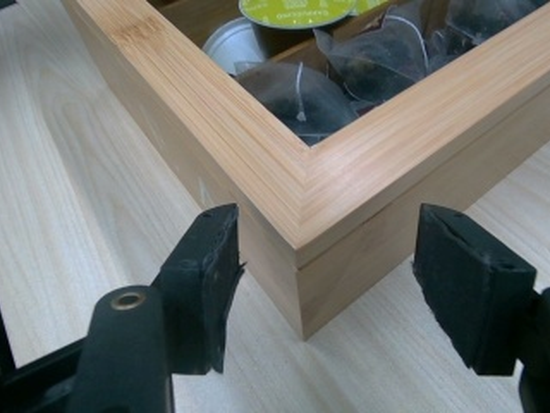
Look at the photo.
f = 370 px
When you look at this picture and think about how far things are from the camera, which would you say is nearer, point column 336, row 381 or point column 71, row 47?
Answer: point column 336, row 381
What's the depth of point column 262, row 178 in this frame? (in inches) Number only.
Answer: 4.1
How far into the scene is point column 420, row 191, counting from the camera? (in inches) Number only.
Answer: 4.8
Report the depth value at point column 519, row 283. (in inches) Number only.
Answer: 2.6
Depth-wise, how much farther is point column 2, row 250 than point column 224, row 154? (in inches) Number only.
Answer: 3.7
